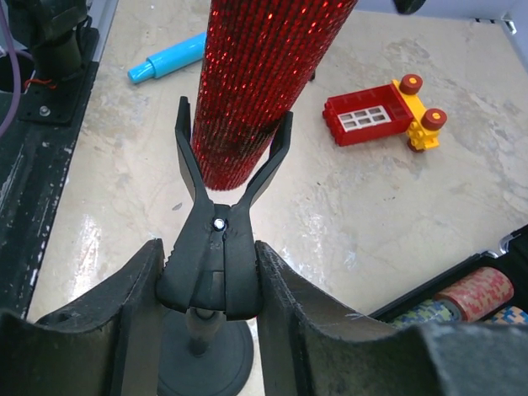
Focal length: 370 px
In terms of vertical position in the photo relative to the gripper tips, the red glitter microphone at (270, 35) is further up.
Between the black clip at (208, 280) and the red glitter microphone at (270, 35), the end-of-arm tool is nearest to the black clip.
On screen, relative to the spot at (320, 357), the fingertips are higher.
